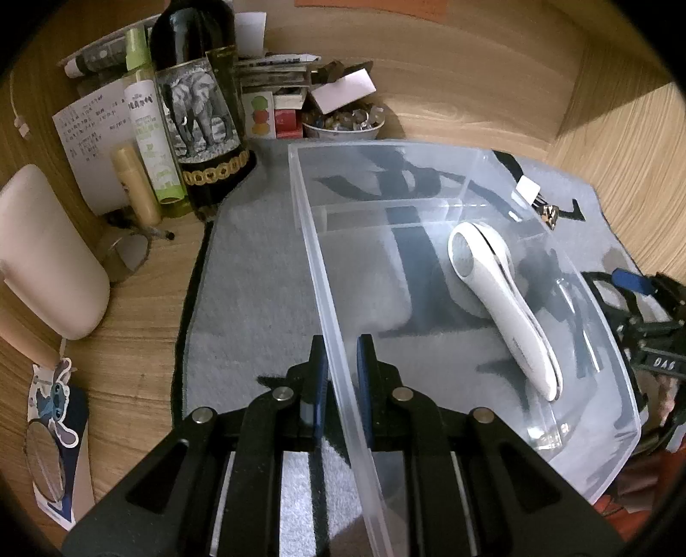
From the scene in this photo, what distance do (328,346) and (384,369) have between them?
0.023 meters

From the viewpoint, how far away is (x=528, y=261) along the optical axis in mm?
160

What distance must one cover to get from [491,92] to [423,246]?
1.154 feet

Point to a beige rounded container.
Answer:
[46,256]

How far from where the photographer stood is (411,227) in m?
0.231

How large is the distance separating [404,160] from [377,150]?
0.024 meters

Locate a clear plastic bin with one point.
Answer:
(312,239)

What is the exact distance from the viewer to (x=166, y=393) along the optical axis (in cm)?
14.1

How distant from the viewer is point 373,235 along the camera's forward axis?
0.725ft

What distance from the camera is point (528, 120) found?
0.348 meters

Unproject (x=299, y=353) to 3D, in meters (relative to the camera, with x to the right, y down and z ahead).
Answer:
(-0.027, 0.047, 0.159)

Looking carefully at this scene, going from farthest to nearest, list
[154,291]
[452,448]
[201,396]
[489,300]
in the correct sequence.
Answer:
[154,291] > [489,300] > [201,396] > [452,448]

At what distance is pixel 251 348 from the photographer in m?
0.158

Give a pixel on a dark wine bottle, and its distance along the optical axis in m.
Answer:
(197, 112), 0.145 m

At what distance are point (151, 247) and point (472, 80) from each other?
50.2cm

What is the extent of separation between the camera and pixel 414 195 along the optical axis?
217 mm

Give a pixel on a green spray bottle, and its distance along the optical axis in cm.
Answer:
(148, 137), 16.8 cm

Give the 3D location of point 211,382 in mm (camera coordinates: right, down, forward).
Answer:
(-83, 67, 142)

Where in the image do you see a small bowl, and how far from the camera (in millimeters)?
(343, 124), 270 millimeters

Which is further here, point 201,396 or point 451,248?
point 451,248

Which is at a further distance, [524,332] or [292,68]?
[292,68]

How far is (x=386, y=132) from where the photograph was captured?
371mm
